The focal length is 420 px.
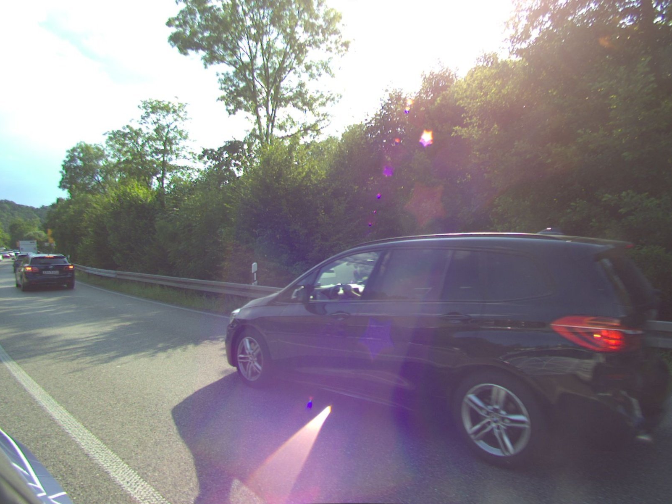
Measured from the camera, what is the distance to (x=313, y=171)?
12506 millimetres

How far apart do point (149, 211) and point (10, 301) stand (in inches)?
328

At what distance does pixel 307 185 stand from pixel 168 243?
763cm

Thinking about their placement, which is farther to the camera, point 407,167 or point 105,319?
point 407,167

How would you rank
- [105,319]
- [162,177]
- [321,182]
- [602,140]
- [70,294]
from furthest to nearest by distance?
1. [162,177]
2. [70,294]
3. [321,182]
4. [105,319]
5. [602,140]

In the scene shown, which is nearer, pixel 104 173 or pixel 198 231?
pixel 198 231

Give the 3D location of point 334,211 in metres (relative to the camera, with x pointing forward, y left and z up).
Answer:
(11.70, 0.04, 1.10)

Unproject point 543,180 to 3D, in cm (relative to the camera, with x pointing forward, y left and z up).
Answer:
(834, -424, 141)

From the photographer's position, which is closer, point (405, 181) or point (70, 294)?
point (405, 181)

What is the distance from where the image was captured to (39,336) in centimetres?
797

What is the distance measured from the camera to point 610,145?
23.6ft

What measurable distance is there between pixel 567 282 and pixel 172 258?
15635 mm

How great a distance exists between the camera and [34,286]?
639 inches

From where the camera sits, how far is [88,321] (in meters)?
9.71

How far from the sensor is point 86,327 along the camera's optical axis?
8.99 meters

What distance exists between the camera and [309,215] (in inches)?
479

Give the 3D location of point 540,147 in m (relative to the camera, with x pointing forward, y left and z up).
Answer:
(7.62, -3.81, 1.89)

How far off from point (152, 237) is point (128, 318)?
1121cm

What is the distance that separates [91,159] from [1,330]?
48.2 metres

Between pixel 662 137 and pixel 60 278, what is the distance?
1907 cm

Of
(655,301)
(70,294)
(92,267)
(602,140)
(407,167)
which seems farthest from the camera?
(92,267)

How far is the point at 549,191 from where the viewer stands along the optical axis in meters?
10.1

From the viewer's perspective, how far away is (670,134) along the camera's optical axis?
6028 millimetres
